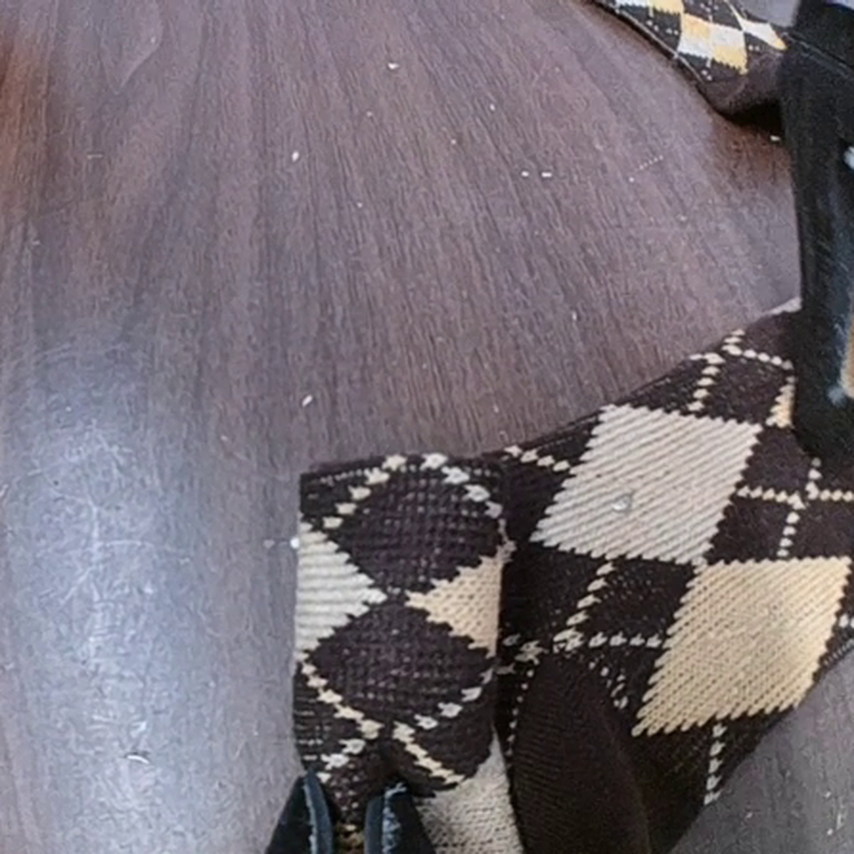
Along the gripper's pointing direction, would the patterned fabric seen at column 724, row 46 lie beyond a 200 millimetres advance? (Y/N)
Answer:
N.
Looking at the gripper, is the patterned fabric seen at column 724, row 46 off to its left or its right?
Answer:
From what I can see, right.
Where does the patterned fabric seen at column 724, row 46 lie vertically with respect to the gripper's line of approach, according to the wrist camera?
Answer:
That's 150 millimetres up, gripper frame.
